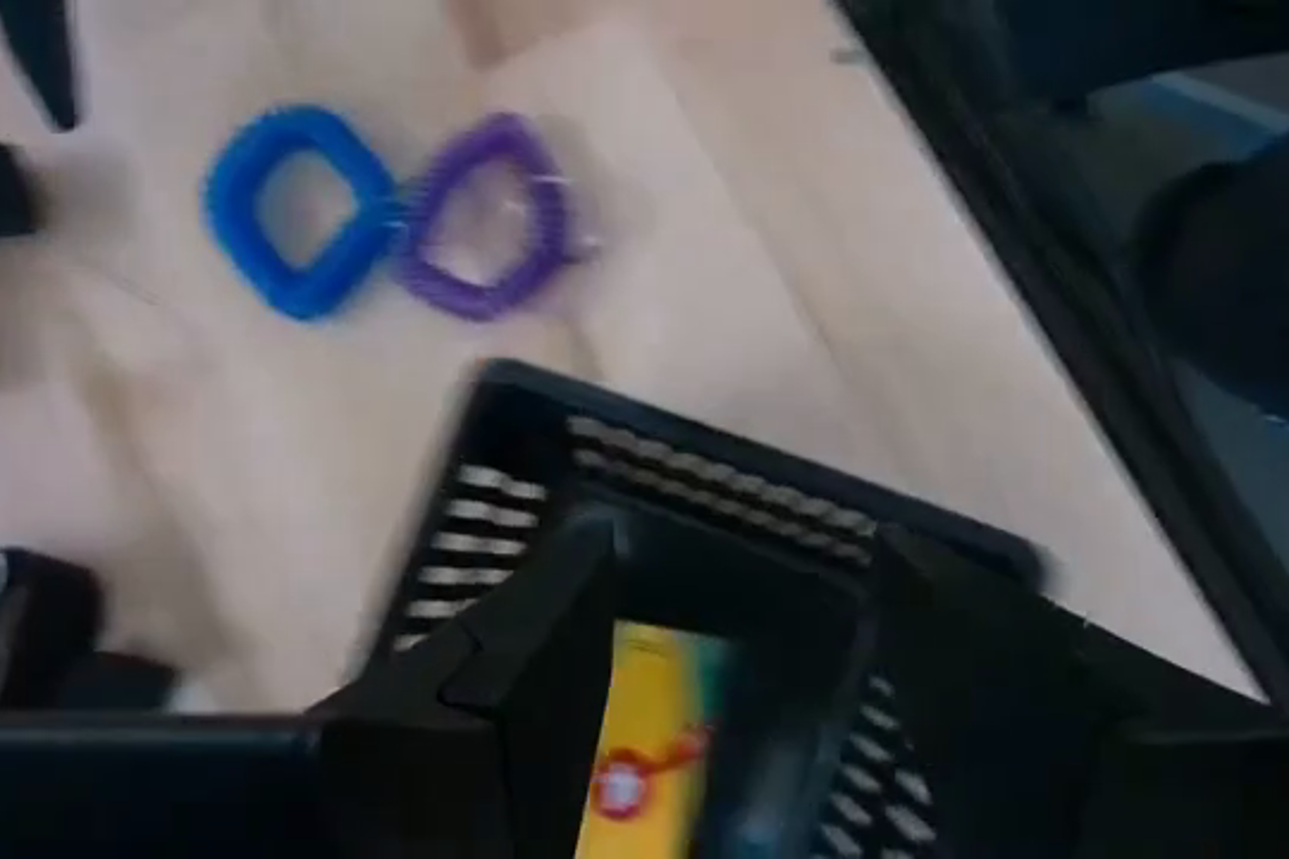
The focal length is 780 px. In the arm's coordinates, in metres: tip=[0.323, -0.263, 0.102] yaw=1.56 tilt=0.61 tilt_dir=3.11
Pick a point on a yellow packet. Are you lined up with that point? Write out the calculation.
Yellow packet: at (652, 764)
Going straight down, the gripper lands at: (710, 599)
Error right in the picture: about -0.014 m
Error up in the picture: about -0.036 m
Picture right, in the arm's axes = (cos(yaw), sin(yaw)) = (cos(1.56), sin(1.56)) = (0.011, 1.000)
Picture up, in the arm's axes = (-sin(yaw), cos(yaw)) = (-1.000, 0.011)
Move = error right * picture right + error up * picture up = -0.014 * (0.011, 1.000) + (-0.036) * (-1.000, 0.011) = (0.036, -0.014) m
New position = tip + move = (0.323, -0.263) + (0.036, -0.014) = (0.359, -0.277) m
Length of the move = sqrt(0.036^2 + (-0.014)^2) = 0.039 m
Lined up (within 0.02 m)? 0.039 >= 0.02, so no
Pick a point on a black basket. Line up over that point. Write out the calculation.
Black basket: at (619, 478)
Going straight down, the gripper lands at: (710, 599)
Error right in the picture: about -0.021 m
Error up in the picture: about 0.027 m
Picture right, in the arm's axes = (cos(yaw), sin(yaw)) = (cos(1.56), sin(1.56)) = (0.011, 1.000)
Picture up, in the arm's axes = (-sin(yaw), cos(yaw)) = (-1.000, 0.011)
Move = error right * picture right + error up * picture up = -0.021 * (0.011, 1.000) + 0.027 * (-1.000, 0.011) = (-0.027, -0.021) m
New position = tip + move = (0.323, -0.263) + (-0.027, -0.021) = (0.296, -0.284) m
Length of the move = sqrt((-0.027)^2 + (-0.021)^2) = 0.034 m
Lined up to begin with (within 0.02 m)? 0.034 >= 0.02, so no
